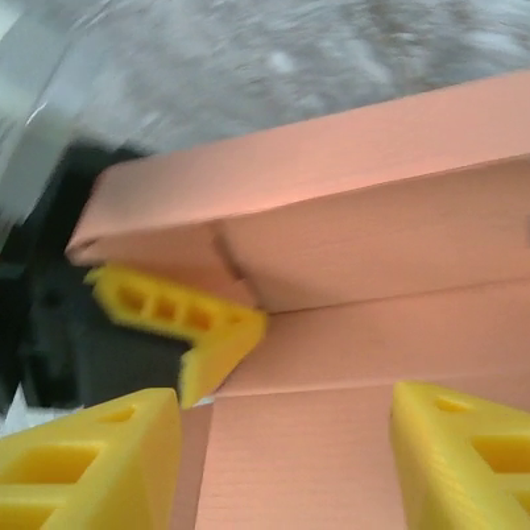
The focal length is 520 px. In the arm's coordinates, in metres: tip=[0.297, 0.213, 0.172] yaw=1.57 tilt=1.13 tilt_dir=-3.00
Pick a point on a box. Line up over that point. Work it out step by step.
Box: at (447, 226)
Going straight down, the gripper lands at: (383, 505)
Error right in the picture: about 0.041 m
Error up in the picture: about 0.083 m
Picture right, in the arm's axes = (cos(yaw), sin(yaw)) = (cos(1.57), sin(1.57)) = (0.001, 1.000)
Picture up, in the arm's axes = (-sin(yaw), cos(yaw)) = (-1.000, 0.001)
Move = error right * picture right + error up * picture up = 0.041 * (0.001, 1.000) + 0.083 * (-1.000, 0.001) = (-0.083, 0.041) m
New position = tip + move = (0.297, 0.213) + (-0.083, 0.041) = (0.214, 0.254) m
Length of the move = sqrt((-0.083)^2 + 0.041^2) = 0.093 m
Lined up already (within 0.02 m)? 0.093 >= 0.02, so no
